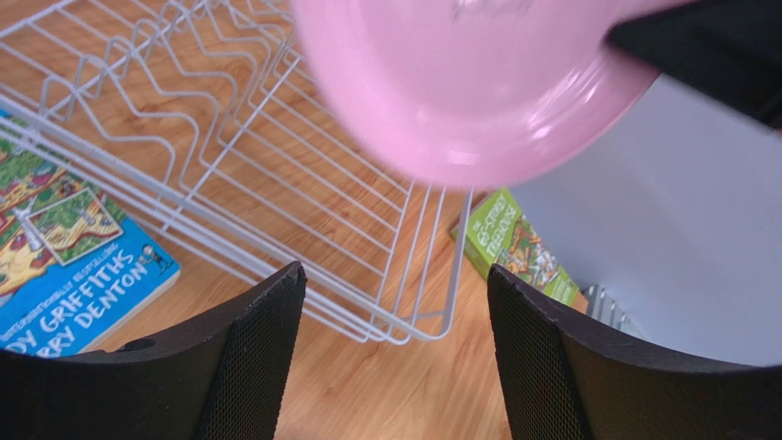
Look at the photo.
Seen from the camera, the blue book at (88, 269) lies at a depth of 26 cm.
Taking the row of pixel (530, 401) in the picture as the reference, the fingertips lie above it.
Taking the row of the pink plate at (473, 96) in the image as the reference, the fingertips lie below it.
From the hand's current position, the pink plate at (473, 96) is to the right.
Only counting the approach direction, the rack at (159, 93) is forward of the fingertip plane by 25 cm.
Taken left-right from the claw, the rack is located 23 cm to the left.
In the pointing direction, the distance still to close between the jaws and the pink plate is 10 cm.
